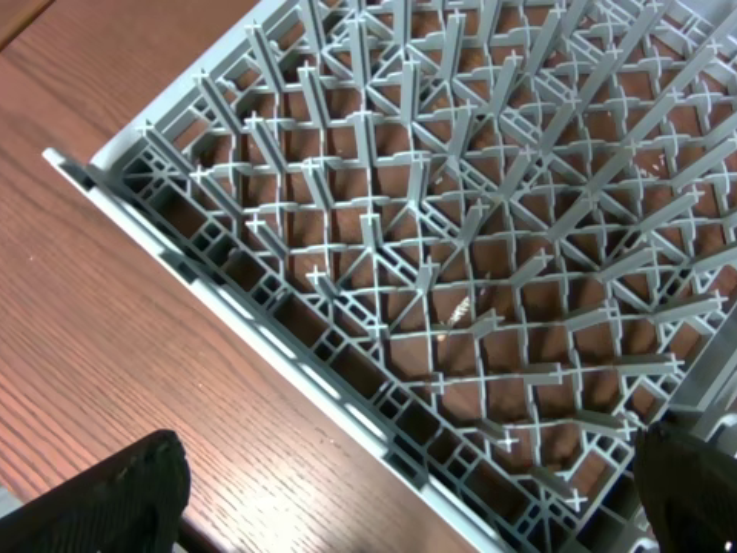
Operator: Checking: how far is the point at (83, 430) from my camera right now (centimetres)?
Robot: 40.5 centimetres
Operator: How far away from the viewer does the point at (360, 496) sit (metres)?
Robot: 0.382 metres
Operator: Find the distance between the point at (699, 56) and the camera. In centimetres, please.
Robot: 40.7 centimetres
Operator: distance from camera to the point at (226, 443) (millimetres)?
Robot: 397 millimetres
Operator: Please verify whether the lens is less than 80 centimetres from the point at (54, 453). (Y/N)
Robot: Y
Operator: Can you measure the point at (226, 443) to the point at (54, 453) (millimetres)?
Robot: 134 millimetres
